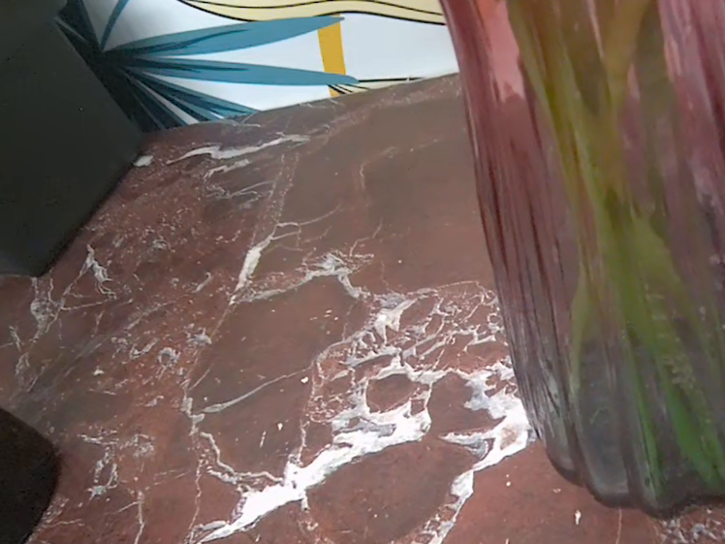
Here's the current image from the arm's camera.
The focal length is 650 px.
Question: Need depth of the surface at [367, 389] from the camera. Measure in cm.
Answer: Its depth is about 31.8 cm.

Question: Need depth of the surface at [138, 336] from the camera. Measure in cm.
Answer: Its depth is about 43.7 cm.

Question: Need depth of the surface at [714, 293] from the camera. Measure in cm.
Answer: Its depth is about 14.8 cm.

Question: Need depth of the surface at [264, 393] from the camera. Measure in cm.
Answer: Its depth is about 35.1 cm.

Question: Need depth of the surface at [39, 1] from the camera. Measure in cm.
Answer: Its depth is about 53.1 cm.

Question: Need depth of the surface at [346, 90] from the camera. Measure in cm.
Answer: Its depth is about 57.1 cm.

